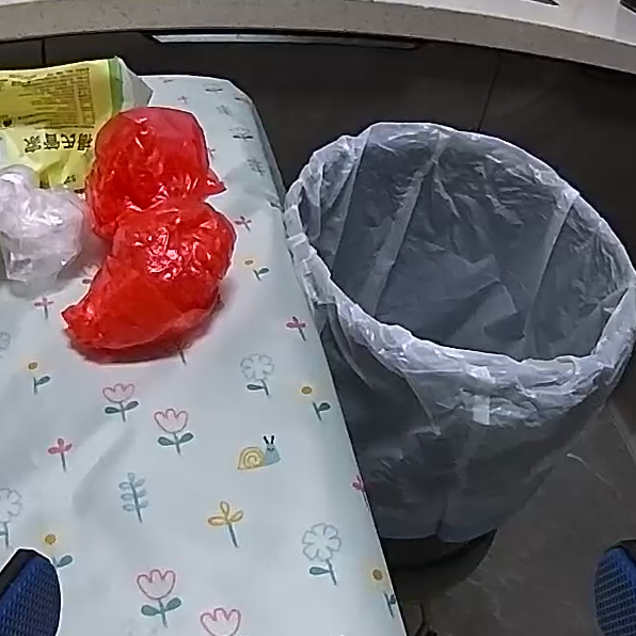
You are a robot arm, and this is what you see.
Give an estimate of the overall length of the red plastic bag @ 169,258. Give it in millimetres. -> It measures roughly 85 millimeters.
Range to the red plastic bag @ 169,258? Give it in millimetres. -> Looks like 300 millimeters.
